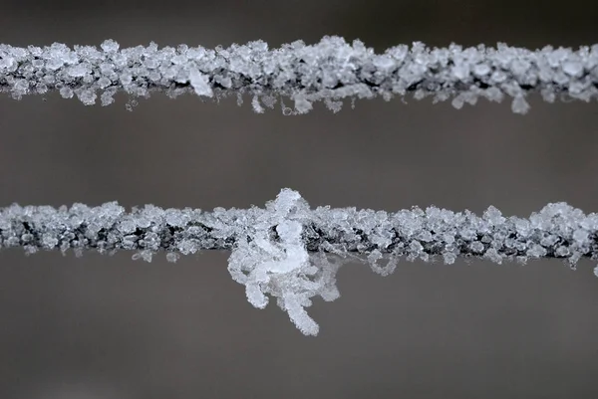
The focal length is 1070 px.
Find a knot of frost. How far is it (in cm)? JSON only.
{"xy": [282, 262], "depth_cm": 15.5}
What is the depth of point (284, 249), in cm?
15.5
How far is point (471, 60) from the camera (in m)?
0.133
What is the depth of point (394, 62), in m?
0.134
